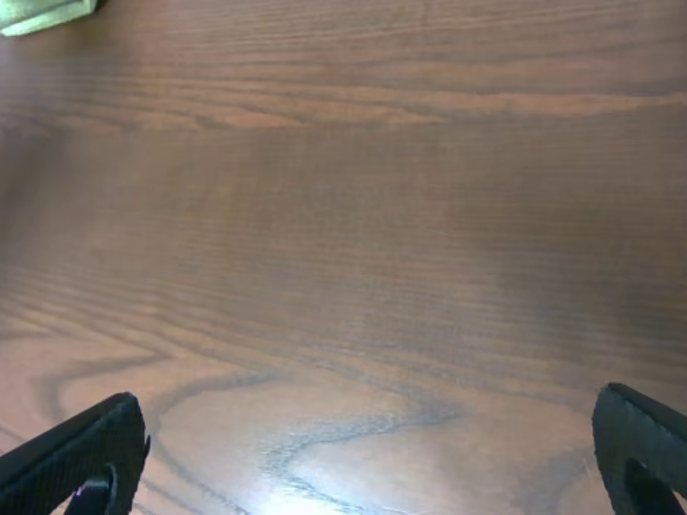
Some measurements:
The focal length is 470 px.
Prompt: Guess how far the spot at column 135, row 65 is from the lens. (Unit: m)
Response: around 0.435 metres

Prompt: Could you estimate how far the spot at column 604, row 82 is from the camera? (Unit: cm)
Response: around 27.3 centimetres

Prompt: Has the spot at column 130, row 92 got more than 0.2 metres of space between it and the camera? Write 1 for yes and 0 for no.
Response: 1

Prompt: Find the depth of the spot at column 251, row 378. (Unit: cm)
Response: around 28.9 centimetres

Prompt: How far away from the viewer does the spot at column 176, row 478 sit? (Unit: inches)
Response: around 11.2 inches

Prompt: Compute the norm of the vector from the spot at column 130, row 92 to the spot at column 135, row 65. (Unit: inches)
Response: around 1.3 inches

